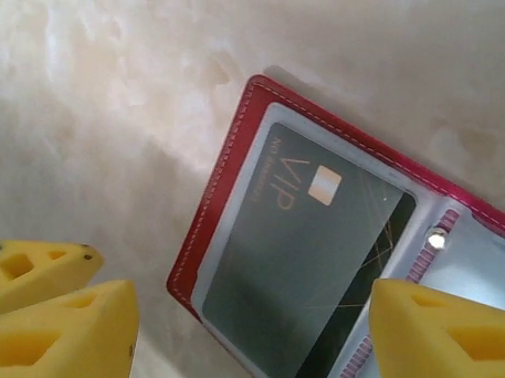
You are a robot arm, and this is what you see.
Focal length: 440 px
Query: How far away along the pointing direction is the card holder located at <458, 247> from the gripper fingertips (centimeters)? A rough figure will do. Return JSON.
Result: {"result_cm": 3}
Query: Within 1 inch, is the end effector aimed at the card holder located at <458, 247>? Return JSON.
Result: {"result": false}
